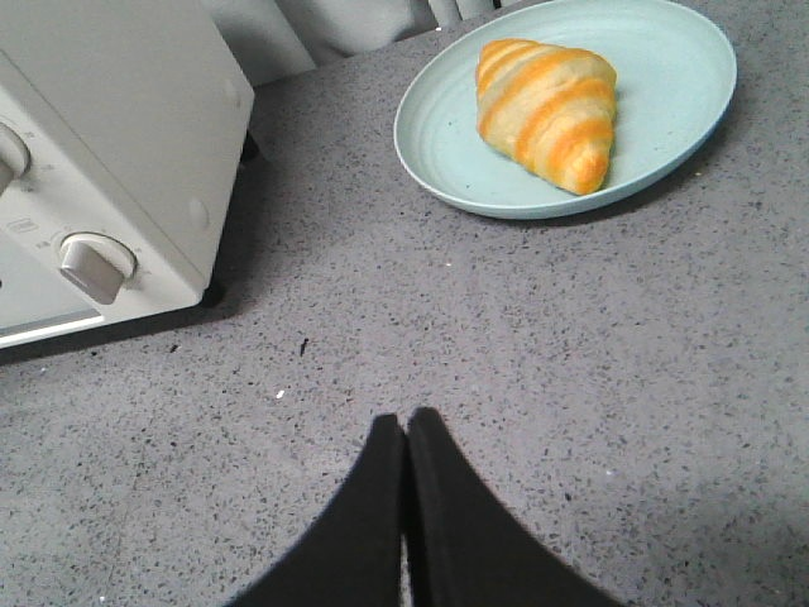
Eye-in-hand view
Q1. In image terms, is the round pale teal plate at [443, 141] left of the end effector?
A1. nope

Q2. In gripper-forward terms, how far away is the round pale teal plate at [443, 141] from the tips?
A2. 33.4 centimeters

